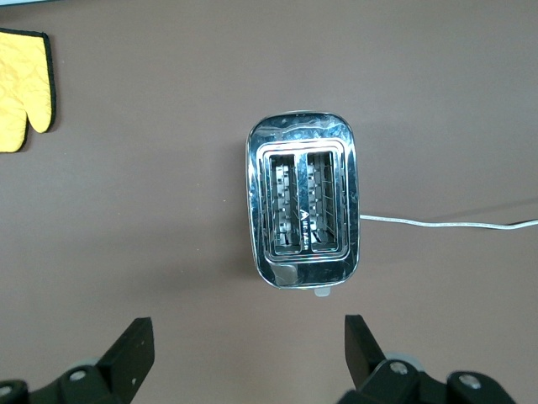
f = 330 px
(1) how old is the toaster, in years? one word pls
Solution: Unknown
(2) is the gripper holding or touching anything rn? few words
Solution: No, nothing
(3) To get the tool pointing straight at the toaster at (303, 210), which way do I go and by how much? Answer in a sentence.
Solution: Lining the jaws up with the toaster at (303, 210) requires a translation of 5.8 centimetres to the right and 1.5 centimetres up.
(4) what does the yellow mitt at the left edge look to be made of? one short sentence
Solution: It looks like it's made of fabric.
